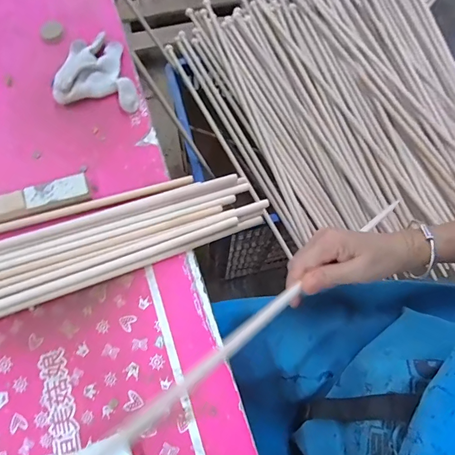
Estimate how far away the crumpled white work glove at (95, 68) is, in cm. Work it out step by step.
Edges: (52, 89), (137, 90)
True size ≈ 12.4 cm
Size in pixels = sqrt((137 - 52)^2 + (90 - 89)^2) = 85 px
Focal length ≈ 350 px
Depth = focal length * true size / size in pixels = 350 * 12.4 / 85 = 51.1 cm
